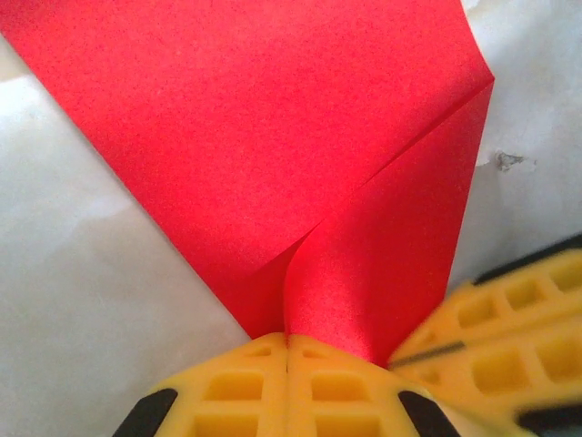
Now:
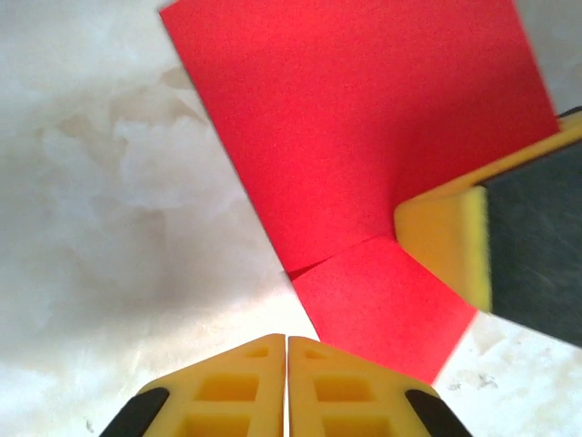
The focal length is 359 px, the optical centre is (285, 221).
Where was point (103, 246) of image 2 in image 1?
out of view
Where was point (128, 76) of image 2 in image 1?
out of view
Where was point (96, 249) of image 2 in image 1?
out of view
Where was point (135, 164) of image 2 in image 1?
out of view
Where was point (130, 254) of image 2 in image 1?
out of view
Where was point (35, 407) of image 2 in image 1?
out of view
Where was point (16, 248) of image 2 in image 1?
out of view
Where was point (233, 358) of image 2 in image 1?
on the gripper
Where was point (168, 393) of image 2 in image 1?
on the gripper
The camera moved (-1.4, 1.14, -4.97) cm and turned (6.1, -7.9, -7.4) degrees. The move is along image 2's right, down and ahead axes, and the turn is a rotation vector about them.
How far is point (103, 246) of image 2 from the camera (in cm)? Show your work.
In image 1: out of view, so can't triangulate
Depth ≈ 12.0 cm
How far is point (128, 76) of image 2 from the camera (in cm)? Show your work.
In image 1: out of view, so can't triangulate
Depth ≈ 11.5 cm
